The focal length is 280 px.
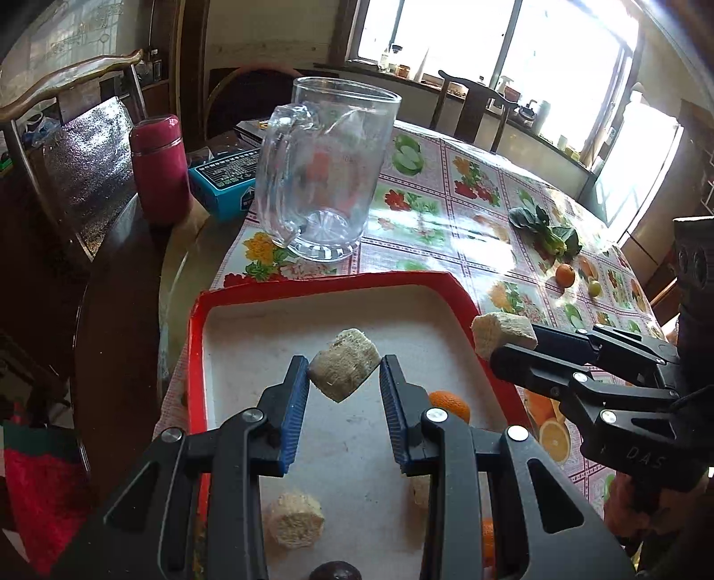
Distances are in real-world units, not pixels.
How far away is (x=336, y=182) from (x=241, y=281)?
11.1 centimetres

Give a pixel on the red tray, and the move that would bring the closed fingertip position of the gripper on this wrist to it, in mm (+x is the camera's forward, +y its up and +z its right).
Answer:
(312,283), offset (62, 42, -21)

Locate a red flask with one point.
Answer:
[158,170]

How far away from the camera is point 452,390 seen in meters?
0.185

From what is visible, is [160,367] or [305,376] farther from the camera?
[160,367]

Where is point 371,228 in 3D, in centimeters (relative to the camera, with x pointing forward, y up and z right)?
(29.3, 7.0, 3.1)

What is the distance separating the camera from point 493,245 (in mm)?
321

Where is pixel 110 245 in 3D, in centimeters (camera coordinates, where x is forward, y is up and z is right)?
(25.4, 6.0, -29.7)

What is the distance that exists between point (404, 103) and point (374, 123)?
142.5cm

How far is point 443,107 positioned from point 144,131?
4.755 feet

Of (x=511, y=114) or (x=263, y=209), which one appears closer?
(x=263, y=209)

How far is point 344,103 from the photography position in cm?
14.3

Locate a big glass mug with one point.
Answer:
(325, 170)

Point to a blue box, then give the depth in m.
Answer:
(222, 187), 0.243 m

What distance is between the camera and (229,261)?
229mm

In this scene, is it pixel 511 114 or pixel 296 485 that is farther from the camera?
pixel 511 114

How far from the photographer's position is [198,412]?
0.414 feet

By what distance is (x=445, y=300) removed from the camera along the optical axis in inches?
8.92

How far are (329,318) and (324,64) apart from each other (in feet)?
5.158

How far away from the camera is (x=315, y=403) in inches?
6.47

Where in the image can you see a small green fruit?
(594,288)

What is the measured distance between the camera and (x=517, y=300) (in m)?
0.264
